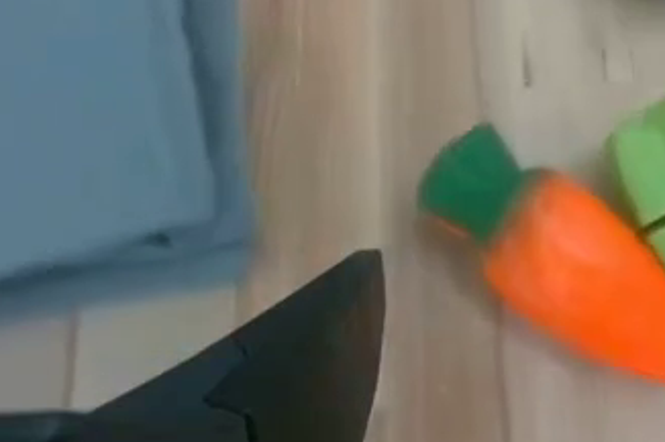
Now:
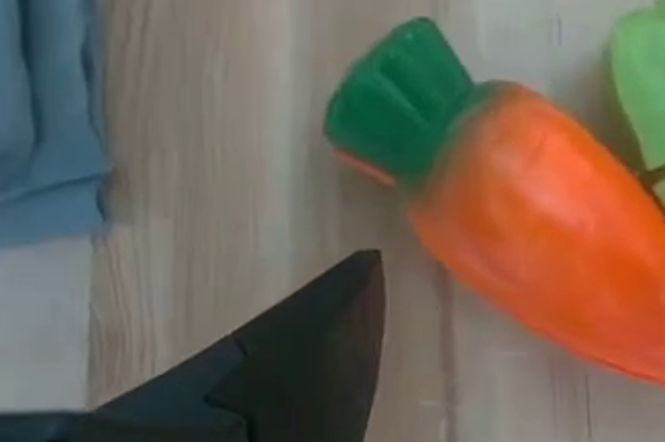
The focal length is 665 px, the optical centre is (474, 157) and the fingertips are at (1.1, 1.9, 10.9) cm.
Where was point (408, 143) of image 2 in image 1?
[479, 211]
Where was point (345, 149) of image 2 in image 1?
[438, 216]
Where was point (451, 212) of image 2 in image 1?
[510, 259]
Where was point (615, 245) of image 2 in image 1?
[623, 280]
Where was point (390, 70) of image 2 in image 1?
[466, 160]
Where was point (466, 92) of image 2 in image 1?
[516, 175]
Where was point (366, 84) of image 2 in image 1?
[450, 170]
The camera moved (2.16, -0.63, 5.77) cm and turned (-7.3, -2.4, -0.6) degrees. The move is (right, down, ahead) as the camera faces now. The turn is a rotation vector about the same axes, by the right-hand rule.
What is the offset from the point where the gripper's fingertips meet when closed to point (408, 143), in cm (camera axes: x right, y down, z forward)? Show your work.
Same point in image 1: (479, 211)
Lens distortion: small
Without the rotation = (479, 211) rotated by (7.3, 2.4, 0.6) degrees = (507, 126)
Disparity in x = 507 - 408 = 99 px
Pixels from centre = 507 - 474 = 33 px
Depth = (focal length * move right - pixels from centre * move ahead) / disparity = (665 * 2.16 - 33 * 5.77) / 99 = (1436.4 - 190.41) / 99 = 1245.99 / 99 = 12.6 cm
Right of the camera = (x - centre x) * depth / focal length = (408 - 474) * 12.6 / 665 = -1.3 cm
Down from the camera = (y - centre y) * depth / focal length = (143 - 157) * 12.6 / 665 = -0.3 cm
From the fingertips = (right, down, depth) - fingertips = (-1.3, -0.3, 12.6) - (1.1, 1.9, 10.9) = (-2.4, -2.2, 1.7) cm
Between the fingers? no
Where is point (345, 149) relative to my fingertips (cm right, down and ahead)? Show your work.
Same point in image 1: (438, 216)
Lens distortion: small
Without the rotation = (438, 216) rotated by (7.3, 2.4, 0.6) degrees = (466, 131)
Disparity in x = 466 - 345 = 121 px
Pixels from centre = 466 - 474 = -8 px
Depth = (focal length * move right - pixels from centre * move ahead) / disparity = (665 * 2.16 - (-8) * 5.77) / 121 = (1436.4 - (-46.16)) / 121 = 1482.56 / 121 = 12.3 cm
Right of the camera = (x - centre x) * depth / focal length = (345 - 474) * 12.3 / 665 = -2.4 cm
Down from the camera = (y - centre y) * depth / focal length = (149 - 157) * 12.3 / 665 = -0.1 cm
From the fingertips = (right, down, depth) - fingertips = (-2.4, -0.1, 12.3) - (1.1, 1.9, 10.9) = (-3.5, -2.0, 1.4) cm
Between the fingers? no
